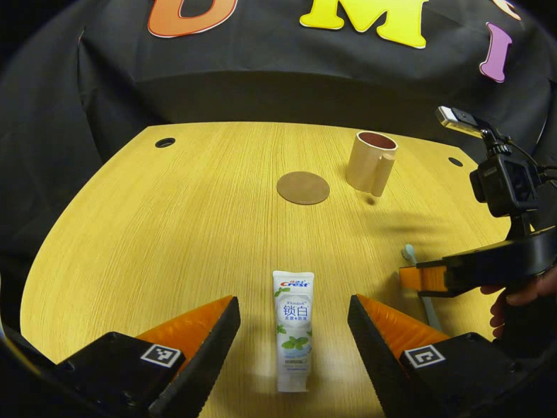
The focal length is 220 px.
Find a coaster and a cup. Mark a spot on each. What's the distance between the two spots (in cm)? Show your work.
Coaster: at (302, 187), depth ≈ 34.9 cm
Cup: at (372, 159), depth ≈ 31.9 cm
Offset across the image ≈ 11.5 cm
Depth offset = 34.9 − 31.9 = 3.0 cm
Straight-line distance = √(offset across the image² + depth offset²) = √(11.5² + 3.0²) = 11.9 cm
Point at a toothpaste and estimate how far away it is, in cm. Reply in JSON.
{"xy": [292, 285], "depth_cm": 20.9}
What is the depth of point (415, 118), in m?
0.543
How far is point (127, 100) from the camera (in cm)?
41.9
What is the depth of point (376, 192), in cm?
33.0
